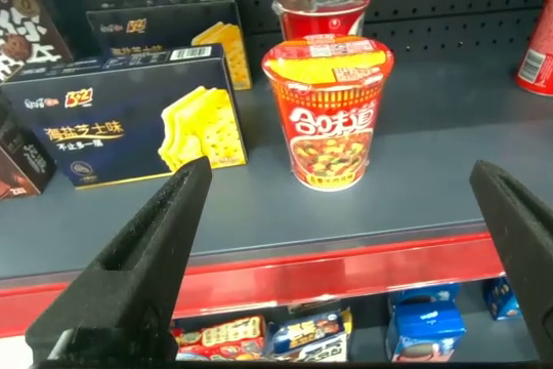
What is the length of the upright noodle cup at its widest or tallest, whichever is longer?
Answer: About 122 mm.
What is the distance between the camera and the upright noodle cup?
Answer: About 229 mm.
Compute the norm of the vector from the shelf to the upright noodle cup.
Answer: About 119 mm.
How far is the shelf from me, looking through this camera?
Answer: About 279 mm.
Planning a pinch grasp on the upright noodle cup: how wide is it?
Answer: About 75 mm.
